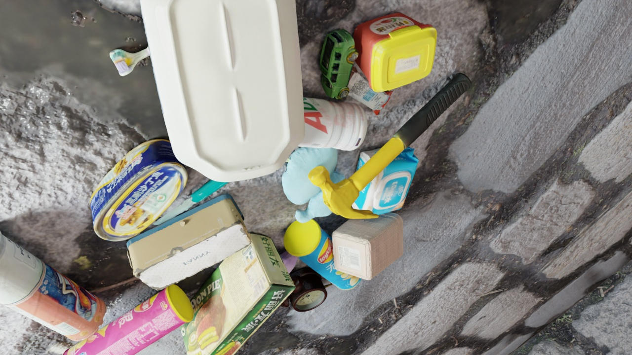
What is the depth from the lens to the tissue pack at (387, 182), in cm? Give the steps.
Opposite edges: (380, 148), (380, 214)
True span across the line of sight ≈ 11.4 cm
Apparent span = 214 - 148 = 66 px
Focal length ≈ 450 px
Depth = focal length * true span / apparent span = 450 * 11.4 / 66 = 77.7 cm
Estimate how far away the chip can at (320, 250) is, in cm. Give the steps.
Opposite edges: (290, 224), (353, 287)
True span across the line of sight ≈ 17.0 cm
Apparent span = sqrt((353 - 290)^2 + (287 - 224)^2) = 89 px
Depth = focal length * true span / apparent span = 450 * 17.0 / 89 = 86.0 cm
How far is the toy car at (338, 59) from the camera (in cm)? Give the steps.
Opposite edges: (345, 29), (328, 96)
True span across the line of sight ≈ 9.0 cm
Apparent span = sqrt((345 - 328)^2 + (96 - 29)^2) = 69 px
Depth = focal length * true span / apparent span = 450 * 9.0 / 69 = 58.7 cm
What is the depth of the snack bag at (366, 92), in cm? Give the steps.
Opposite edges: (350, 74), (387, 102)
True span across the line of sight ≈ 6.7 cm
Apparent span = sqrt((387 - 350)^2 + (102 - 74)^2) = 46 px
Depth = focal length * true span / apparent span = 450 * 6.7 / 46 = 65.5 cm
